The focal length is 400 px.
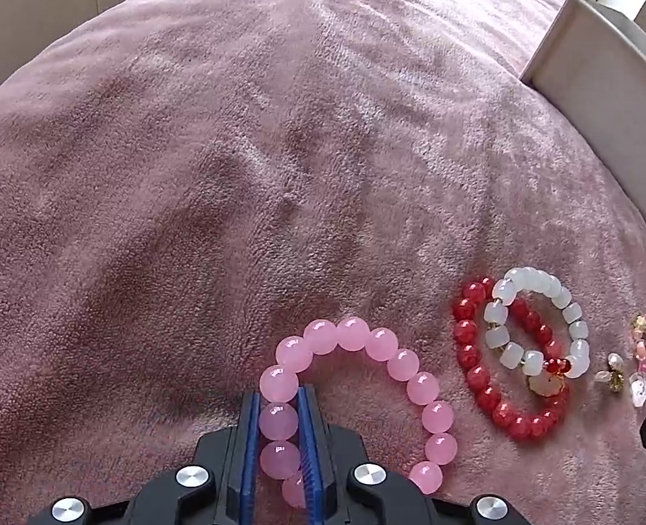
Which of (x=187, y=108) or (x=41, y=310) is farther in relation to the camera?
(x=187, y=108)

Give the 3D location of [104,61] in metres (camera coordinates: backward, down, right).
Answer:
(-0.167, -0.109, -0.109)

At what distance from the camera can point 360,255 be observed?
0.501 feet

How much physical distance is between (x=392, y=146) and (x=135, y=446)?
0.17 metres

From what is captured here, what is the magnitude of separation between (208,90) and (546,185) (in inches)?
7.63

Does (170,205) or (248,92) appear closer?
(170,205)

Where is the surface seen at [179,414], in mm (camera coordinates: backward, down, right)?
(-107, 45, -42)

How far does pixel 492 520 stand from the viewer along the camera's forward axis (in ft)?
0.20

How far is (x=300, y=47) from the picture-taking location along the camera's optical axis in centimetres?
20.3

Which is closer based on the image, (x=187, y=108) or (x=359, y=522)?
(x=359, y=522)

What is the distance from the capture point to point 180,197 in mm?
138

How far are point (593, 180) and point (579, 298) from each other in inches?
4.29

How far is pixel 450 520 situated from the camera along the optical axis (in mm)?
70

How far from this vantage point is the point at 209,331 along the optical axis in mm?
122

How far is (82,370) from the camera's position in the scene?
0.334ft

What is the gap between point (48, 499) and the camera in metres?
0.08

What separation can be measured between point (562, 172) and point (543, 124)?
46 millimetres

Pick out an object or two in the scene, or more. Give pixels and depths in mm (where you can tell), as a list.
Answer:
- pink bead bracelet (370,371)
- white bead bracelet (546,320)
- blanket (201,175): 145 mm
- red bead bracelet (494,371)
